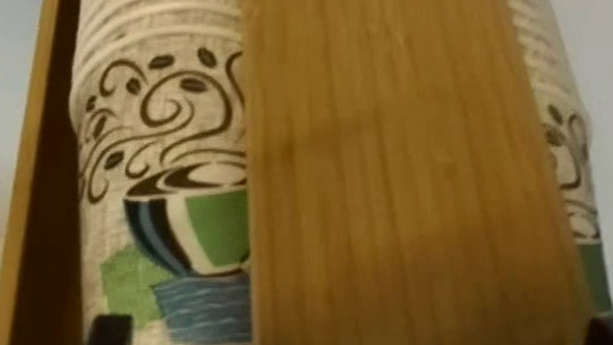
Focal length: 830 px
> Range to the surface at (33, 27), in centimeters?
66.9 cm
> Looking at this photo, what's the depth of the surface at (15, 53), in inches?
27.2 in
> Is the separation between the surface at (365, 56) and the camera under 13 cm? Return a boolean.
False
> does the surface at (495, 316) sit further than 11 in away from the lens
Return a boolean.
False
